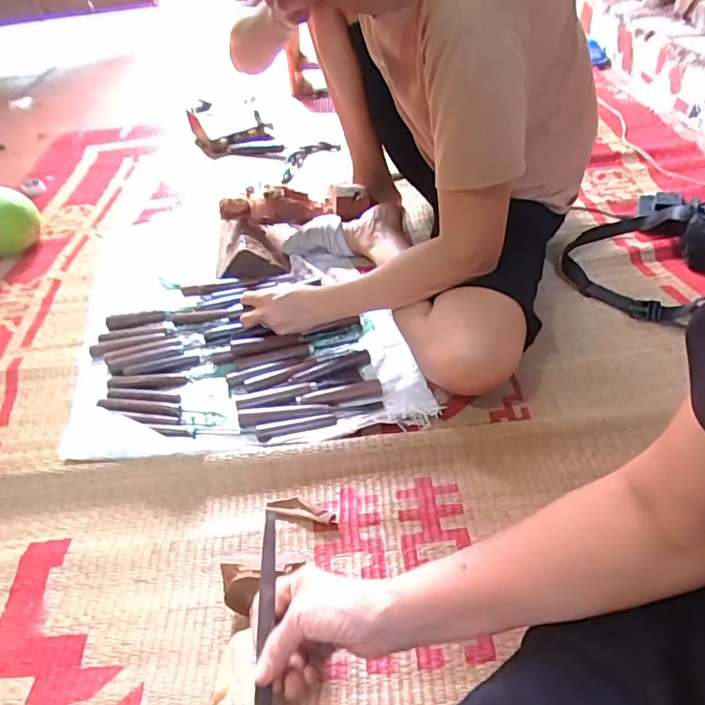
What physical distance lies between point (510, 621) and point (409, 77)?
0.593 metres

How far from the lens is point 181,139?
49.05 inches

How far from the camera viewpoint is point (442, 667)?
0.472 metres

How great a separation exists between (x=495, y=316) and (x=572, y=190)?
0.321 metres

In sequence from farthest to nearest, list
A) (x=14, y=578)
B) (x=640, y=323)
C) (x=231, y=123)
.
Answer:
(x=231, y=123)
(x=640, y=323)
(x=14, y=578)

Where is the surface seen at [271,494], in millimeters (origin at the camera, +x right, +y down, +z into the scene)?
(-95, 166, 614)

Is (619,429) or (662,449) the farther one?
(619,429)

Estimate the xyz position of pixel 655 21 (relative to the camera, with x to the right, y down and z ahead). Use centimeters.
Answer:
(74.6, -81.5, 128.5)

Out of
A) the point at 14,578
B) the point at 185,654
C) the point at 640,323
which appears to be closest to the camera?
the point at 185,654

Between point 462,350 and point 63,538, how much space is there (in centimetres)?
50.3

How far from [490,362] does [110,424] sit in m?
0.466

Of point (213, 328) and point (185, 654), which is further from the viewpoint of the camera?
point (213, 328)

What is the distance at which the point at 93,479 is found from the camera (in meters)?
0.618

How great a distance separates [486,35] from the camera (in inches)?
20.10

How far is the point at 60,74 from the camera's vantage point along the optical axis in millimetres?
1626

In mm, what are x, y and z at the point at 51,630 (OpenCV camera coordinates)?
(-299, 276, 519)

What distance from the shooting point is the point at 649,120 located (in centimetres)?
118.4

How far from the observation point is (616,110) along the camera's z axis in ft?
4.001

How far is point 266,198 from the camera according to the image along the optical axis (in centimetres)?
88.2

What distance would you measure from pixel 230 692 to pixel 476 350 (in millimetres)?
417

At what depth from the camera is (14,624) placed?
52.4 centimetres

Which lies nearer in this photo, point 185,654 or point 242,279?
point 185,654

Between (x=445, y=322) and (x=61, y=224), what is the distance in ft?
2.787
